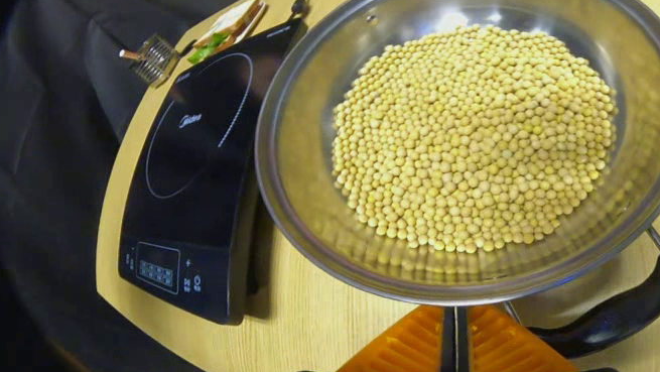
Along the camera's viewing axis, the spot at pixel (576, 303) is 13.9 centimeters out.
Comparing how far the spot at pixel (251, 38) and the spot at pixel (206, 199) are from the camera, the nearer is the spot at pixel (206, 199).
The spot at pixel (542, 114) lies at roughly 15.4 centimeters from the camera.
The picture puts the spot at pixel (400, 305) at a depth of 19.9 centimeters.
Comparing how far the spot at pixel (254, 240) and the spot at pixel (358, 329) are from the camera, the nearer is the spot at pixel (358, 329).
